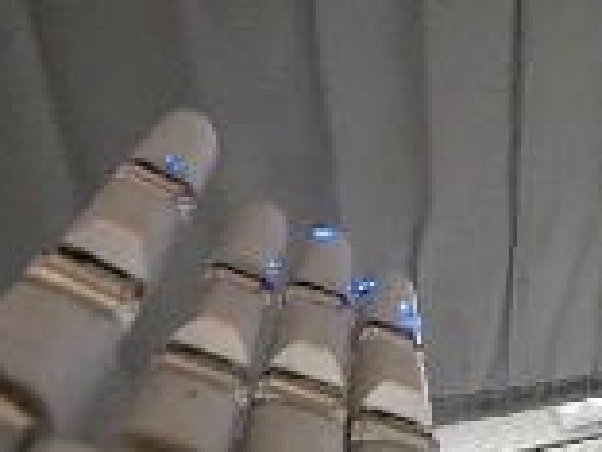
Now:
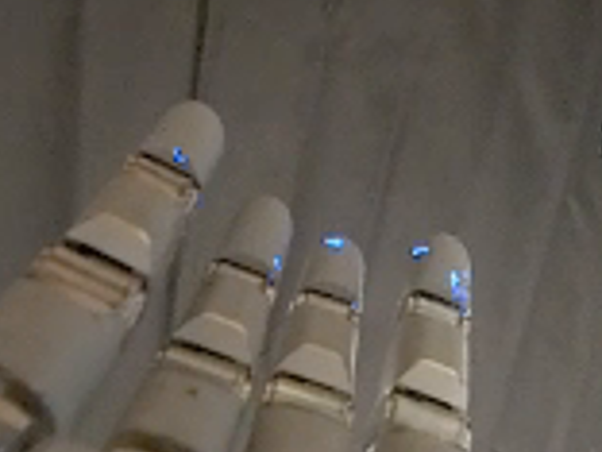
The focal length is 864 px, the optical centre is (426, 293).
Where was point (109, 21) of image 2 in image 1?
out of view
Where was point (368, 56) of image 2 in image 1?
out of view
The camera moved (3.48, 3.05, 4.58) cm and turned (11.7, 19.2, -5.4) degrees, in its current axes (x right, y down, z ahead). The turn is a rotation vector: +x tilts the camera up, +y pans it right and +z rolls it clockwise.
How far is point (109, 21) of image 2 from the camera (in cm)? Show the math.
Same point in image 1: out of view, so can't triangulate
Depth by eye ~ 62.1 cm
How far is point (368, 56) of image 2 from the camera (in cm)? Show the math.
Same point in image 1: out of view, so can't triangulate
Depth by eye ~ 73.4 cm
